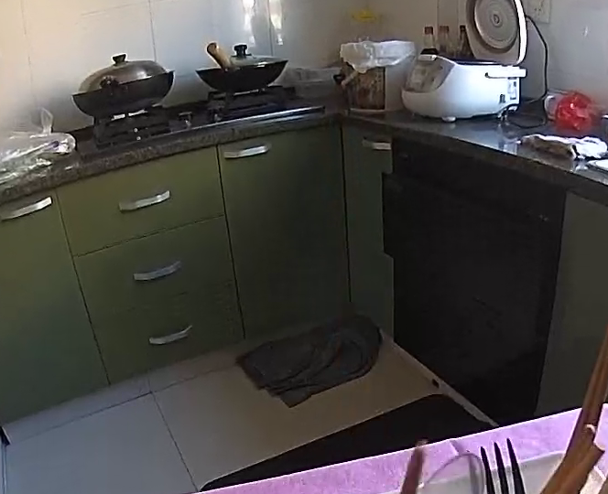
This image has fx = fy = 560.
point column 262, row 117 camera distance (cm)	166
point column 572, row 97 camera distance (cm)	141
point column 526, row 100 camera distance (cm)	156
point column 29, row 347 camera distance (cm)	152
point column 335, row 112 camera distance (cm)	172
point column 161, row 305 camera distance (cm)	168
